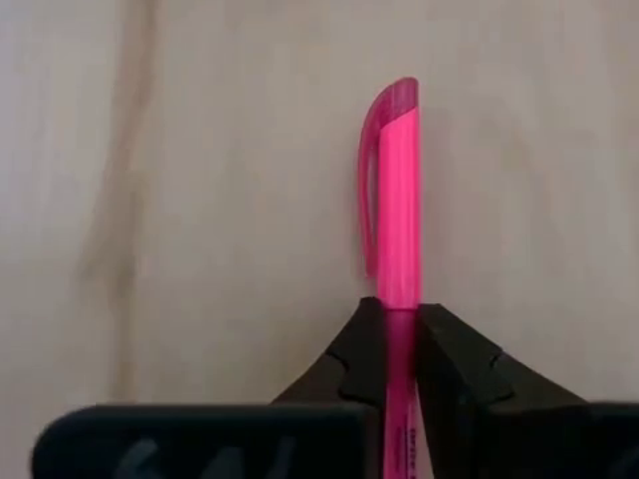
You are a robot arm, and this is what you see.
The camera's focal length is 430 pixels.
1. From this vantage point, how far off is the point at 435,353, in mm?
76 mm
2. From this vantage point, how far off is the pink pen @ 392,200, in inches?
4.0 in
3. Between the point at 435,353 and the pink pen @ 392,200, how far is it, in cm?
4.0 cm
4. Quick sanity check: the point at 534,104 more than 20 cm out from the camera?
No
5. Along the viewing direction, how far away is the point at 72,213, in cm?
11.8 cm
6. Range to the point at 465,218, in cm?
12.1 cm
